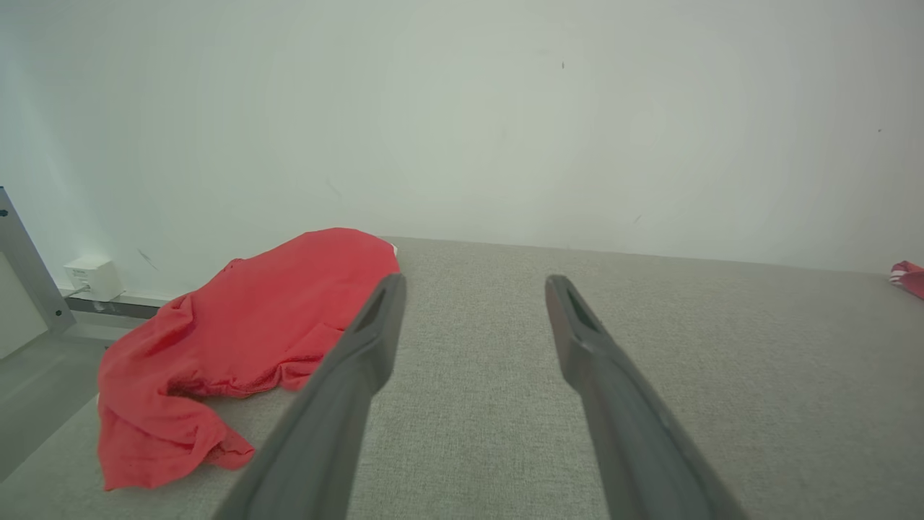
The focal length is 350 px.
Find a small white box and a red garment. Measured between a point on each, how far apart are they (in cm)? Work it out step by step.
Small white box: pixel (91, 269), depth: about 74.9 cm
Red garment: pixel (242, 336), depth: about 29.0 cm
Offset across the image: about 65.9 cm
Depth offset = 74.9 - 29.0 = 45.9 cm
Straight-line distance = sqrt(offset across the image^2 + depth offset^2) = sqrt(65.9^2 + 45.9^2) = 80.3 cm
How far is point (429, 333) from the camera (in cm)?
31.0
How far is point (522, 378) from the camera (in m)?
0.267
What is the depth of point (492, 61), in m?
0.556
